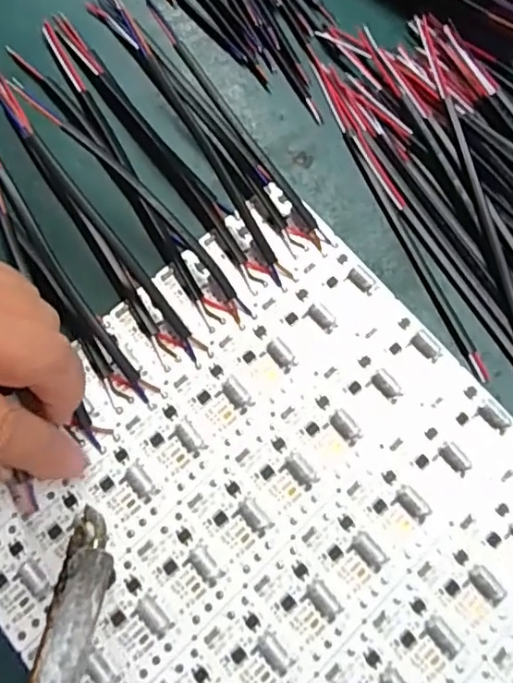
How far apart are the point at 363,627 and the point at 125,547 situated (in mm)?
97

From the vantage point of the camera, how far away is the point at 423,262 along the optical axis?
28.4 cm

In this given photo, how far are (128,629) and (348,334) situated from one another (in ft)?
0.470

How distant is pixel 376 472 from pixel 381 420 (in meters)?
0.021

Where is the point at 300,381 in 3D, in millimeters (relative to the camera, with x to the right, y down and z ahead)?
(19, 14, 271)

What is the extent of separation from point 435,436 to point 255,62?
0.648 ft

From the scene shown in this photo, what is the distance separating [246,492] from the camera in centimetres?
26.4

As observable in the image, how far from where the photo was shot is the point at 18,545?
0.257 m

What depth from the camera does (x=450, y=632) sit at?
0.845 feet

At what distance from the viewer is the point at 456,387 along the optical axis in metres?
0.273

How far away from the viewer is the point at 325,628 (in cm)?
26.0

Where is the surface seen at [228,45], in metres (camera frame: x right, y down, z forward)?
(-0.014, -0.154, 0.291)

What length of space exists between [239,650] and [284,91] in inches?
9.63

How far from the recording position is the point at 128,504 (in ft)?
0.857

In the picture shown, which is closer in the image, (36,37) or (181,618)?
(181,618)

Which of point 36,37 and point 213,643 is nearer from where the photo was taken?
point 213,643

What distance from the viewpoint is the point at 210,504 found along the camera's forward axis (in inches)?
10.35

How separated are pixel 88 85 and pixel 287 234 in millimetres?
123

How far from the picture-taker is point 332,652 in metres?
0.259

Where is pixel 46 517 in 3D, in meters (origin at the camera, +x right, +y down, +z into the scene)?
(-0.083, 0.066, 0.259)
